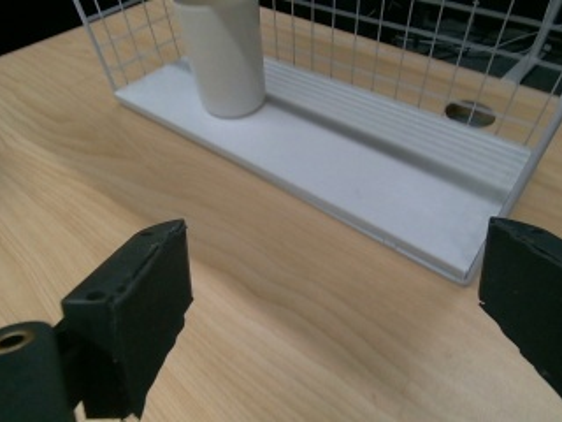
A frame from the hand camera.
Quick one: the surface at x=55, y=241 or the surface at x=406, y=280, which is farther out from the camera? Answer in a sentence.
The surface at x=55, y=241 is further away.

Tell me the distance from the viewpoint to the surface at x=43, y=310. Tell me briefly.
Estimated at 265 millimeters.

Identify whichever of the surface at x=453, y=197 and the surface at x=95, y=405 lies farther from the camera. Answer in a sentence.
The more distant is the surface at x=453, y=197.

how far away is the surface at x=55, y=241 from the surface at x=90, y=85
Tell me briefly.
Approximately 239 millimeters.

Camera-to-surface at x=494, y=25 range? Answer in a sentence.
It's about 1860 millimeters away.

